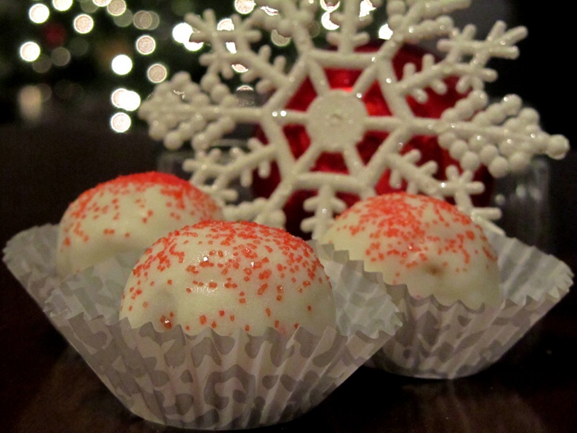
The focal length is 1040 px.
How long is the white chocolate coated truffle located at (229, 282) at its longest point? Round it. Answer in a sentence.
Answer: From one end to the other, the white chocolate coated truffle located at (229, 282) is roughly 4 centimeters.
Can you tell whether the snowflake center is broader than 3 centimeters? (yes/no)
Answer: No.
